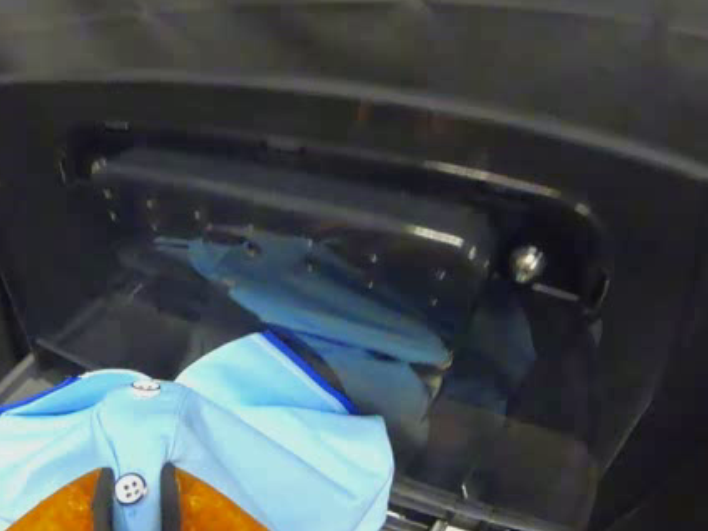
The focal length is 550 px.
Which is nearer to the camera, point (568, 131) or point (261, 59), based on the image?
point (568, 131)

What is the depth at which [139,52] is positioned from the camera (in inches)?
23.83

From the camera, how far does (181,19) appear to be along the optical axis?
0.587 m

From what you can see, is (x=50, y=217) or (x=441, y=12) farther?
(x=441, y=12)

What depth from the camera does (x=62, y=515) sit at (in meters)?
0.097

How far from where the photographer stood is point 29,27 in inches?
21.46

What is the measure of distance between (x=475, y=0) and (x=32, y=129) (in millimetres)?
566

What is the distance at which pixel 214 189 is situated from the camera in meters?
0.195

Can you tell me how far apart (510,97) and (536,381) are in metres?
0.542

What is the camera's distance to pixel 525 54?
614mm

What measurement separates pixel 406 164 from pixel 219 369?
96mm

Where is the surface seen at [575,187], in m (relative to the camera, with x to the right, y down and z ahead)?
(0.071, -0.026, 0.160)

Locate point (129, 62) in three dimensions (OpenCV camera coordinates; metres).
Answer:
(-0.266, -0.301, 0.609)

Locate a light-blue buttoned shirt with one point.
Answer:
[234, 441]

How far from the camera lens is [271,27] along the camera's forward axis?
1.999 ft

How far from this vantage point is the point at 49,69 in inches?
23.14

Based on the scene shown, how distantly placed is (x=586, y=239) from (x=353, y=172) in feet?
0.271

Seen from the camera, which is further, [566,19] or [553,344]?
[566,19]
